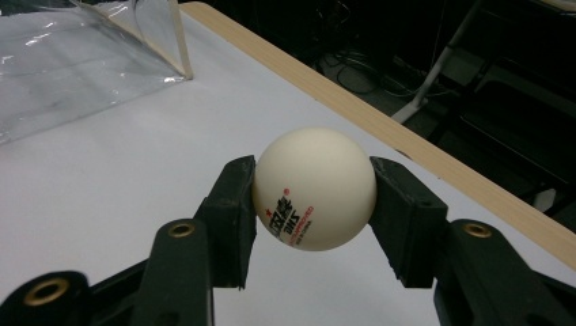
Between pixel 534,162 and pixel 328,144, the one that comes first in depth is pixel 328,144.
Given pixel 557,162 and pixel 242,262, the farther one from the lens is pixel 557,162.
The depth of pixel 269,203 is 84 millimetres.
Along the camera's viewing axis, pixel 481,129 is 908 millimetres out.
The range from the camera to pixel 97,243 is 242 millimetres.
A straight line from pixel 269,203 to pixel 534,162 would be 1040 millimetres long.
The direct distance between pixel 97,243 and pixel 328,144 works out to 241 millimetres.
